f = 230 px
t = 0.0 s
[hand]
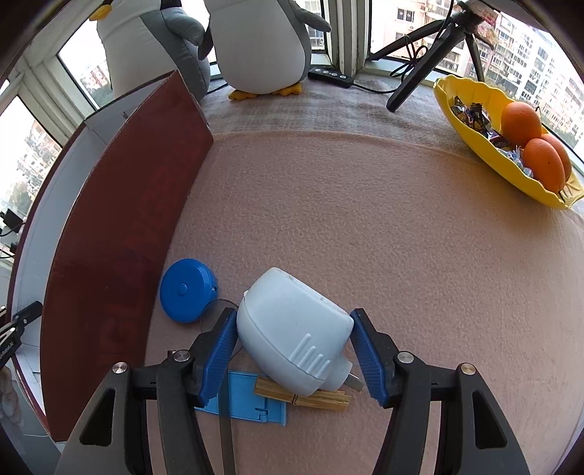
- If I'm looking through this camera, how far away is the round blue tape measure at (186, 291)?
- 154 mm
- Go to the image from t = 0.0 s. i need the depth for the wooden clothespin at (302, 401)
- 115 mm
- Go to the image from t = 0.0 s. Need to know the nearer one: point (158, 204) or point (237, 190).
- point (158, 204)
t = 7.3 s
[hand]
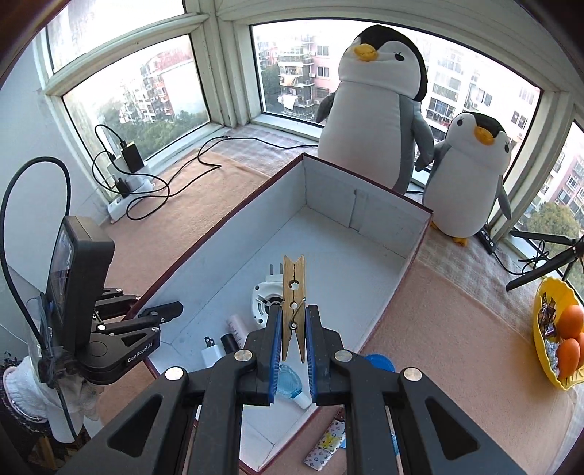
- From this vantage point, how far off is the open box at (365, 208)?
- 292 mm
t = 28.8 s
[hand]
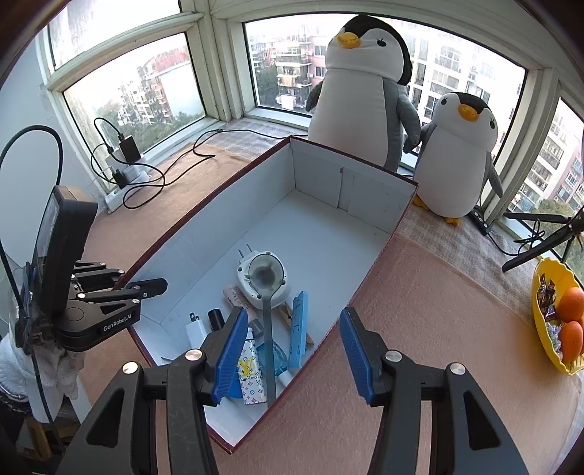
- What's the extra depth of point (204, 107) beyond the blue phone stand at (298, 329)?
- 340 mm
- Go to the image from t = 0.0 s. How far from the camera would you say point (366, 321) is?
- 100 mm
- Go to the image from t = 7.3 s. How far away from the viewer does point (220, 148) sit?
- 518 mm
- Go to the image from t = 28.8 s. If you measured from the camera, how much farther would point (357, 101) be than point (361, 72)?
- 37 mm
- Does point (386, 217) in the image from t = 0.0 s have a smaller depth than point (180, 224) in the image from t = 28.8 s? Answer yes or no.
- yes
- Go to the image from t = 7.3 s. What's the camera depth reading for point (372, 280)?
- 292 mm
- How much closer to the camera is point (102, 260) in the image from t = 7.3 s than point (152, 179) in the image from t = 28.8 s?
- 345 mm
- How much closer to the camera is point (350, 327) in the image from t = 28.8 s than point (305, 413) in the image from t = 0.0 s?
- 30 mm
